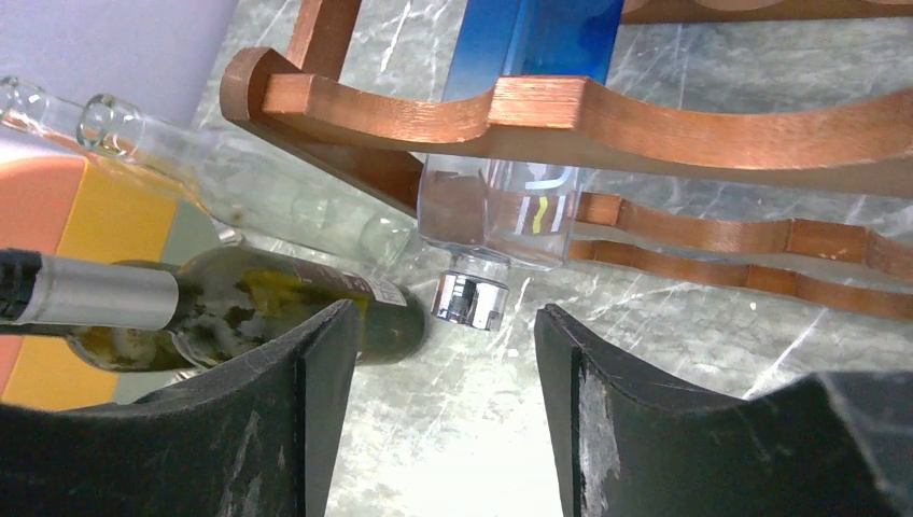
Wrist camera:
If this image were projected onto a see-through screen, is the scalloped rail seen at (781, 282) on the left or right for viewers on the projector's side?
right
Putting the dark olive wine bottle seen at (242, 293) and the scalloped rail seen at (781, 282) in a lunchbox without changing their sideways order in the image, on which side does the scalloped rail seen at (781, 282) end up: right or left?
right
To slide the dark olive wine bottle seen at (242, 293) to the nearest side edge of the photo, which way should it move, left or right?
left
